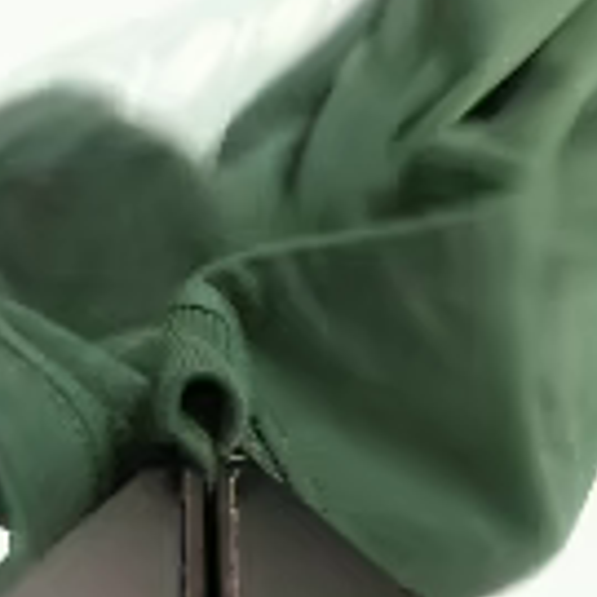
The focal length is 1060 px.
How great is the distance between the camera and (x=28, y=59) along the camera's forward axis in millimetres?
236

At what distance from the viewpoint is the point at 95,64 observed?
247mm

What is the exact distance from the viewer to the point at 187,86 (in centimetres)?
26.3

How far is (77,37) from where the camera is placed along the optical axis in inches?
9.58

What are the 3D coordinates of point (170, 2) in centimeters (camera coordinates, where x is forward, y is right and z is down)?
(25.9, -3.1, -7.2)

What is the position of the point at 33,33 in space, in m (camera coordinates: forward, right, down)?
(0.236, -0.060, -0.060)

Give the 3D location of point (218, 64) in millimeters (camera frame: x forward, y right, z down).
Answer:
(268, -20, -59)

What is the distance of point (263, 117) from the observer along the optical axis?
276 millimetres

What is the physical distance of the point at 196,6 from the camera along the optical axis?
0.26 m

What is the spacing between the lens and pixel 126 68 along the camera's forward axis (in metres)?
0.25

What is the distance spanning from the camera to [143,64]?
0.836 ft

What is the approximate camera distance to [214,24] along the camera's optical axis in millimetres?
267
